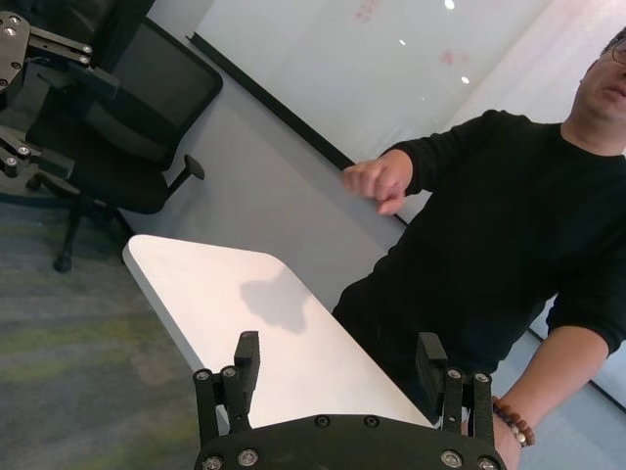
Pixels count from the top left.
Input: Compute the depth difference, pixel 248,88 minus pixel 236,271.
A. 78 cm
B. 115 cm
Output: B. 115 cm
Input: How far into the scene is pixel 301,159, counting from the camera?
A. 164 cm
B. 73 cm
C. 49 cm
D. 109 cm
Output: A. 164 cm
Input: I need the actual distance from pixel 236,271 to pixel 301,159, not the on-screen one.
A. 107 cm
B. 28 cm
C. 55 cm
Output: A. 107 cm
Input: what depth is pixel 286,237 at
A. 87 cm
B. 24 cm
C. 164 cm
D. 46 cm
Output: C. 164 cm
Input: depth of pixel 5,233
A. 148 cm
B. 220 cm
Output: A. 148 cm
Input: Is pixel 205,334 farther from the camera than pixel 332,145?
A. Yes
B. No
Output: B. No
